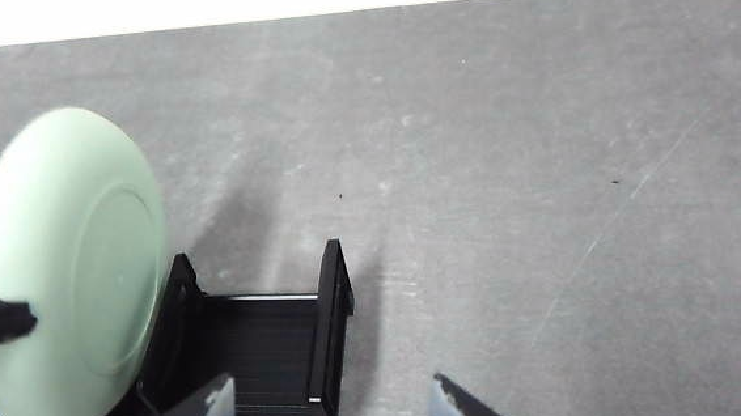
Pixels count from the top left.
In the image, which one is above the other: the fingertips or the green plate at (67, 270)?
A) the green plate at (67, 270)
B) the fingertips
A
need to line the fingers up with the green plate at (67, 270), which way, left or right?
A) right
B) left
B
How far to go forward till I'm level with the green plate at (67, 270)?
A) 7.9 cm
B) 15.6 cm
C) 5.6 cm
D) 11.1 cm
B
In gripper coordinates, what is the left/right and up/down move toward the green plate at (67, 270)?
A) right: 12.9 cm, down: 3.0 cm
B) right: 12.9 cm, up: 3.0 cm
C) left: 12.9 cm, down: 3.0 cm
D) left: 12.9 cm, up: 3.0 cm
C
